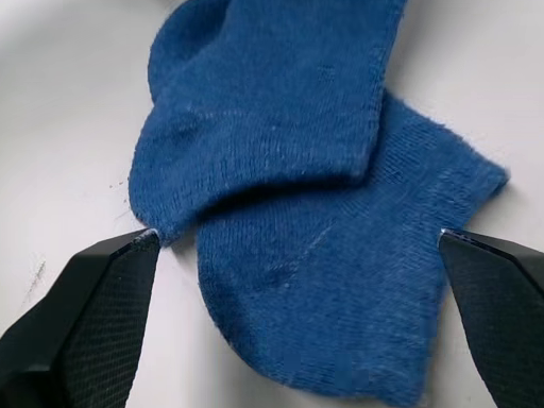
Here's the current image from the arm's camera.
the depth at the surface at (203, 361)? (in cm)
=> 11.4
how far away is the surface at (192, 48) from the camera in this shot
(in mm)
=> 171
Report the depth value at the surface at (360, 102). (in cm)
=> 12.5
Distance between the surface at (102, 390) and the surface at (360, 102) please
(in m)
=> 0.100
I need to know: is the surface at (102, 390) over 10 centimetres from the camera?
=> no
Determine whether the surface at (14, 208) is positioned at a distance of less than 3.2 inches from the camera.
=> no
